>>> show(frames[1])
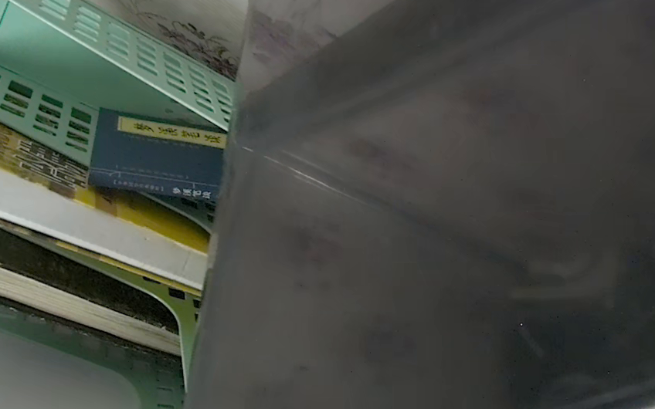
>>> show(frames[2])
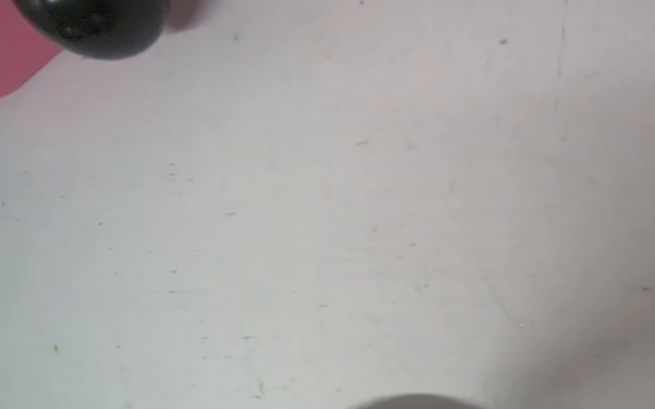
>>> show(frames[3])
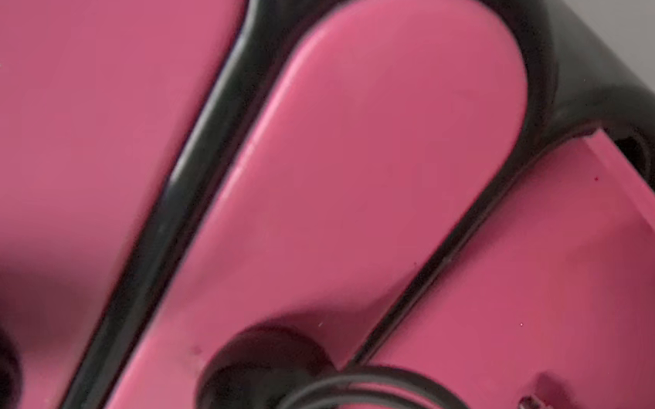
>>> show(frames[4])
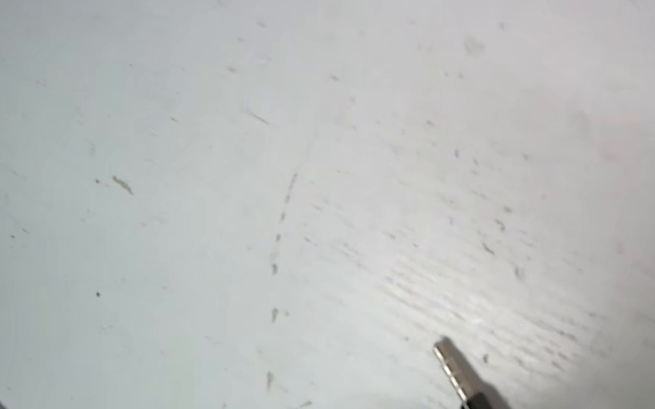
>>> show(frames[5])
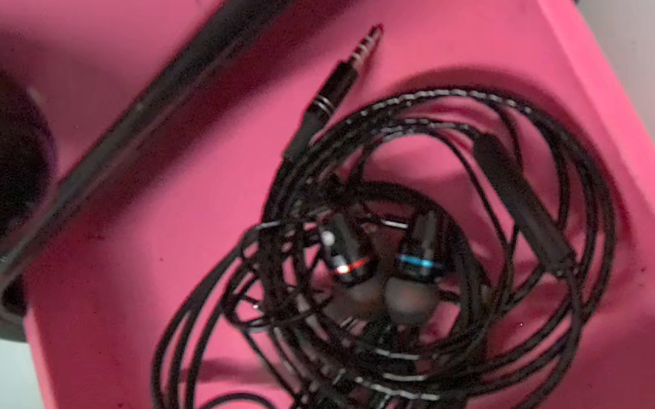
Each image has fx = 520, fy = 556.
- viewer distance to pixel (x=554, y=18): 3 inches
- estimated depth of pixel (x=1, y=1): 4 inches
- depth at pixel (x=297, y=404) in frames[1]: 4 inches
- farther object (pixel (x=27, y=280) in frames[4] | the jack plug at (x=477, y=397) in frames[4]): pixel (x=27, y=280) in frames[4]
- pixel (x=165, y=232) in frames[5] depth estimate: 7 inches
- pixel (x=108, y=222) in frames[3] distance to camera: 4 inches
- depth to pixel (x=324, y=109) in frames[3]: 4 inches
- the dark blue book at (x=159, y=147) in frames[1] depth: 20 inches
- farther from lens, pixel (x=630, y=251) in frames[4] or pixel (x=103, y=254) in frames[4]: pixel (x=103, y=254) in frames[4]
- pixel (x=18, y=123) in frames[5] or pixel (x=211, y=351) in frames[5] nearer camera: pixel (x=18, y=123) in frames[5]
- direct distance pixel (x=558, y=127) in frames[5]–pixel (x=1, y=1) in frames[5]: 3 inches
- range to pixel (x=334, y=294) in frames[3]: 5 inches
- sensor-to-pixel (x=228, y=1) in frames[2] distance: 6 inches
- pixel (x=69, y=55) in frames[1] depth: 21 inches
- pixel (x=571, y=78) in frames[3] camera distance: 4 inches
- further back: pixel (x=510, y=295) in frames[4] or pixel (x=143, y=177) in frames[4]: pixel (x=143, y=177) in frames[4]
